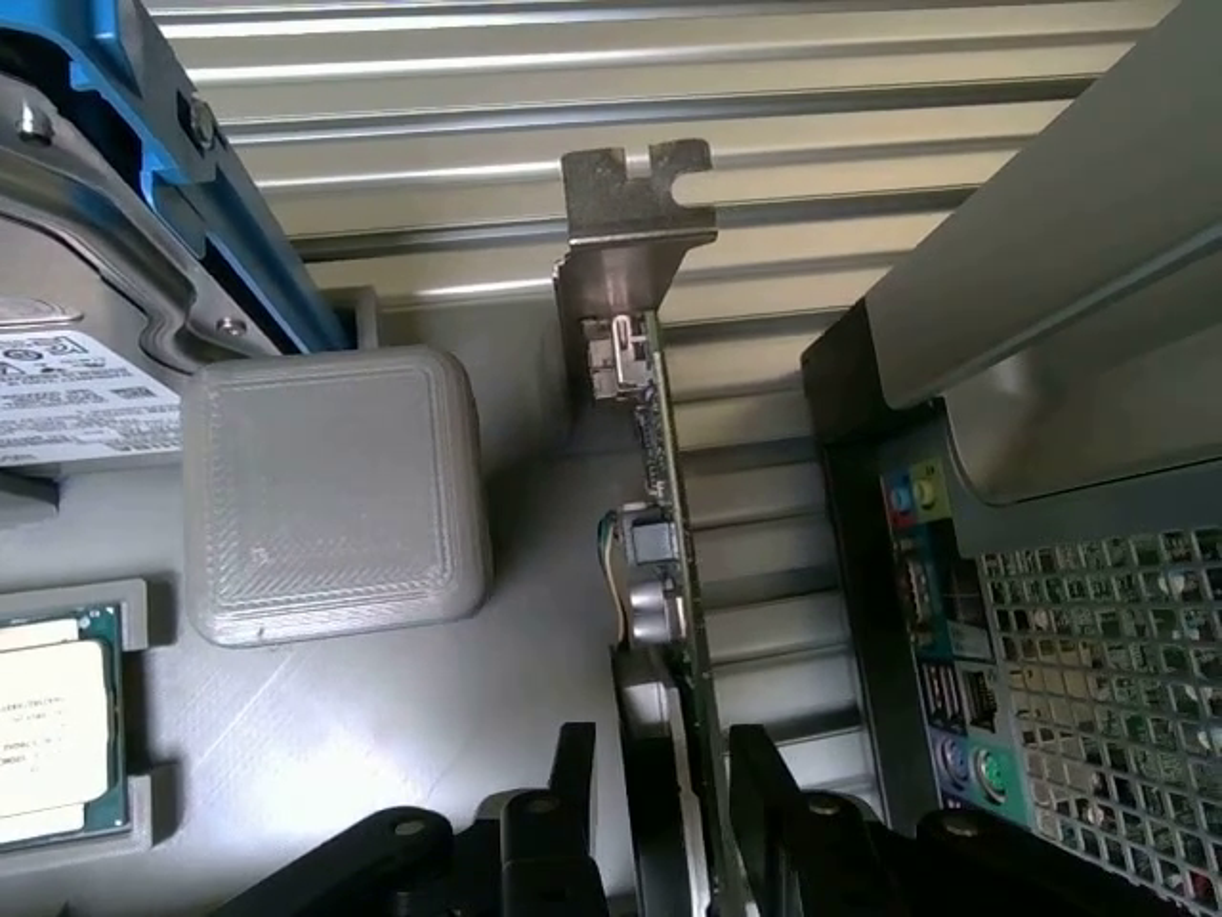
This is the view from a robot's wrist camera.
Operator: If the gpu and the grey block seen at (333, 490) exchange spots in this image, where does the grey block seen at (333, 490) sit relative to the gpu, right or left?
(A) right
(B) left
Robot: A
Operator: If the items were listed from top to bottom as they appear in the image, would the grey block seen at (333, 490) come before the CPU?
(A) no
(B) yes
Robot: B
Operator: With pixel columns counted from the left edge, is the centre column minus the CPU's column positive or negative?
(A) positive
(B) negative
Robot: A
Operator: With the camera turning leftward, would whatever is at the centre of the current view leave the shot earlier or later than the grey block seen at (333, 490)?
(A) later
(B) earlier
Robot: B
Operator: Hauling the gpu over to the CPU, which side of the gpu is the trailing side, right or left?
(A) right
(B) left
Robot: A
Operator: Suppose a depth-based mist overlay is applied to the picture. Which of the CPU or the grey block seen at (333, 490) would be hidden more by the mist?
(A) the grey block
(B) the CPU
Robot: B
